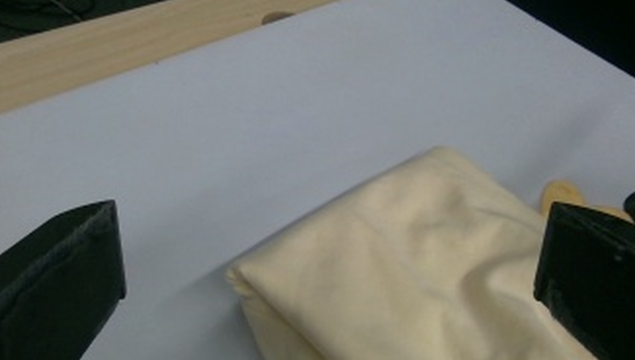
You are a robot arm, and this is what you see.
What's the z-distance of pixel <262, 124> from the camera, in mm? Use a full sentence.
Measured from the camera, pixel <262, 124> is 294 mm away.
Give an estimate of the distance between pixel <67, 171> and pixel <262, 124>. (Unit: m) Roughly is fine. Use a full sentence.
As the crow flies, pixel <67, 171> to pixel <262, 124> is 0.13 m.
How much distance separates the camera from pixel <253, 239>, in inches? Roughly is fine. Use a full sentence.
In this image, the depth of pixel <253, 239> is roughly 9 in.
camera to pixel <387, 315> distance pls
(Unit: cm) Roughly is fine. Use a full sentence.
Pixel <387, 315> is at a depth of 18 cm.
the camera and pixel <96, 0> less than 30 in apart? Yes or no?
no
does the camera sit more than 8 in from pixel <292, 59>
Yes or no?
yes
